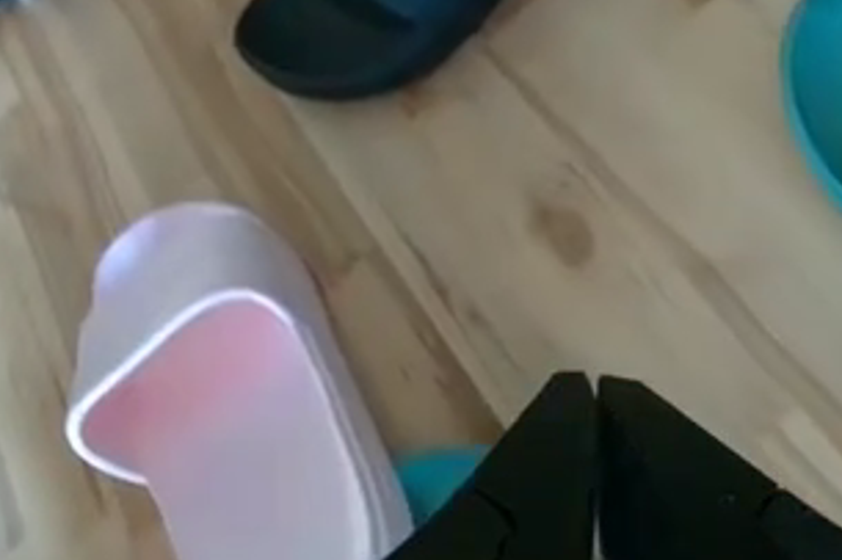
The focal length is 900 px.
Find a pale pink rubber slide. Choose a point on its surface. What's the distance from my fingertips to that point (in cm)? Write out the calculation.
Where the fingertips would meet: at (607, 420), depth ≈ 11.0 cm
Pale pink rubber slide: at (222, 417), depth ≈ 34.6 cm
Ahead = object depth − fingertip depth = 34.6 − 11.0 = 23.6 cm
Right of the fingertips ≈ -12.7 cm
Down from the fingertips ≈ 4.0 cm
Distance = √(ahead² + right² + down²) = √(23.6² + (-12.7)² + 4.0²) = 27.1 cm
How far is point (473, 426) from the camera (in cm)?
34.3
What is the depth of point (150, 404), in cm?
34.2
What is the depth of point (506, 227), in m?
0.363
